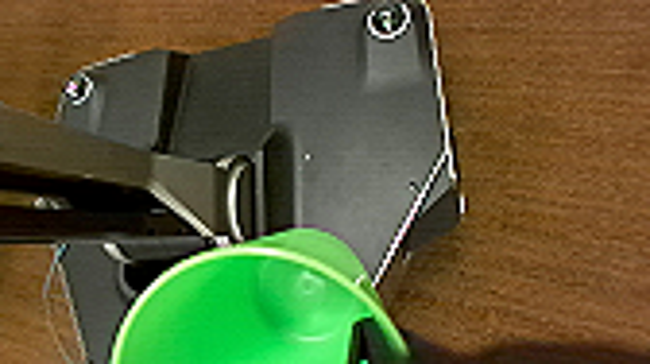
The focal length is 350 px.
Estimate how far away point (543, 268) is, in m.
0.623
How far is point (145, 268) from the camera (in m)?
0.515
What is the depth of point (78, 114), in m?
0.605
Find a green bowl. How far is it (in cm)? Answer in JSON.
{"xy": [261, 311], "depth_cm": 17.5}
